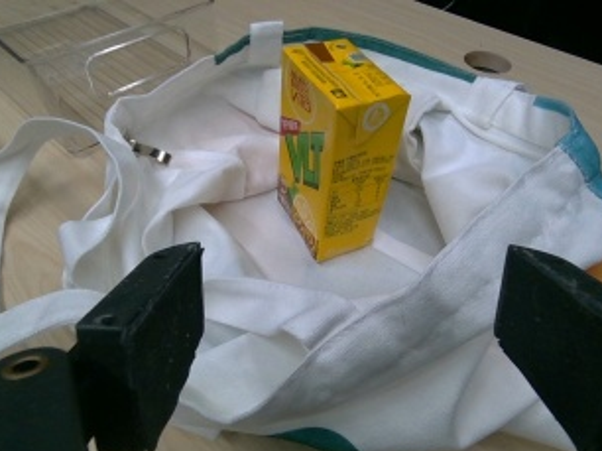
* **longest side of the yellow drink carton (m):** 0.121
